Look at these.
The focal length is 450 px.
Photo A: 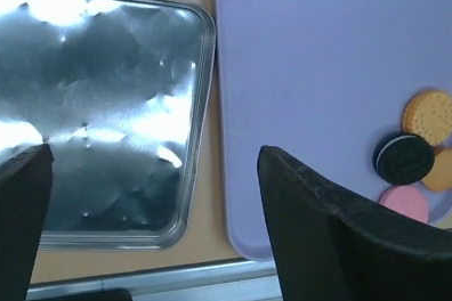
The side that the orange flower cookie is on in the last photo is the right.
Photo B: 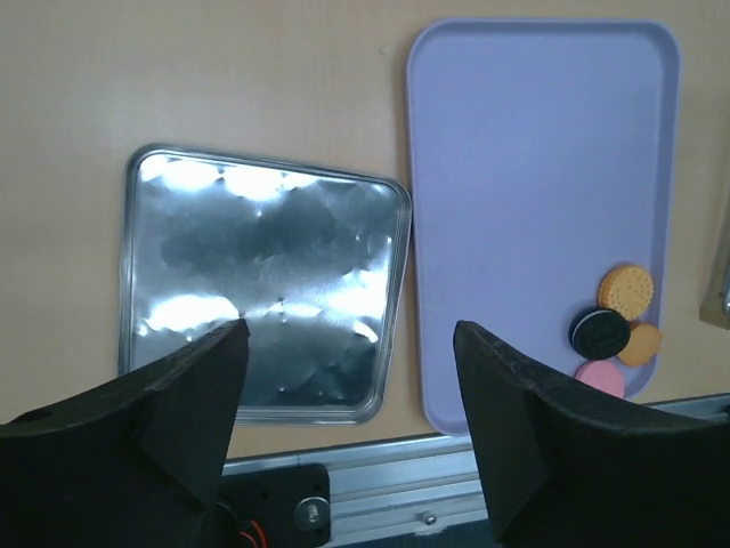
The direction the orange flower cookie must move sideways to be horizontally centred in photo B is left.
